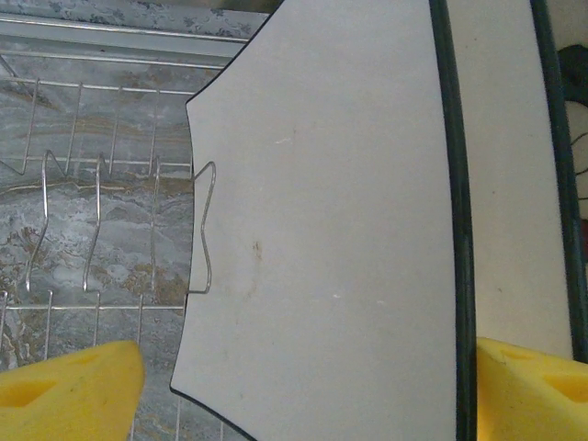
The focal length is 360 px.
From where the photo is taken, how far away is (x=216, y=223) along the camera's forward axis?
235mm

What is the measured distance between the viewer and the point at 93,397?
73 millimetres

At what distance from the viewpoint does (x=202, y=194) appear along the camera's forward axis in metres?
0.255

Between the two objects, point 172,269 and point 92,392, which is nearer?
point 92,392

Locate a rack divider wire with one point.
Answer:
(204,230)

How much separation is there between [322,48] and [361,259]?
9.9 centimetres

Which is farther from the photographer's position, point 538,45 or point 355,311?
point 355,311

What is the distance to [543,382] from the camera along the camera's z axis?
6.7 centimetres

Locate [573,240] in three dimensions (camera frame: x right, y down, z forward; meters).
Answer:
(0.074, 0.005, 0.095)

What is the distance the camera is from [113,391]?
0.080 meters

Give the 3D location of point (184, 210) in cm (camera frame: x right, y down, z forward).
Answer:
(-9.2, -0.8, 29.9)

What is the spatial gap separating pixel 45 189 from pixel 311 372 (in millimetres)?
260

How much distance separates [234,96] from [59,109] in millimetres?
178

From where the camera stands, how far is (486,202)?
0.113 m

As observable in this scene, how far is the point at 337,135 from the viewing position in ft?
0.512

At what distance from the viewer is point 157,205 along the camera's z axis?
11.69 inches

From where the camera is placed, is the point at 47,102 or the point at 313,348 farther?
the point at 47,102

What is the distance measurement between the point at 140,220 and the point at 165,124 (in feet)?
0.283
